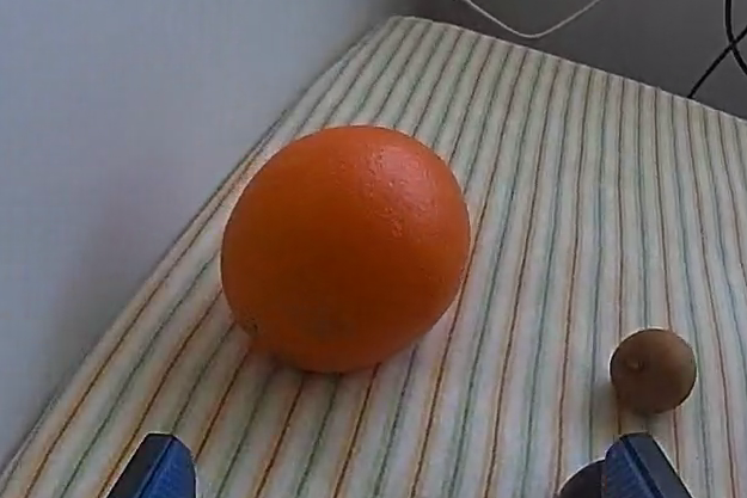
Which is the smaller physical object here, the large orange at (x=343, y=244) or the small brown round fruit at (x=655, y=368)?
The small brown round fruit
vertically in the picture, does the large orange at (x=343, y=244) go down or up to reach the small brown round fruit at (x=655, y=368)?
Down
If the small brown round fruit at (x=655, y=368) stays put, which way does the large orange at (x=343, y=244) go to reach it, right or left?
Right
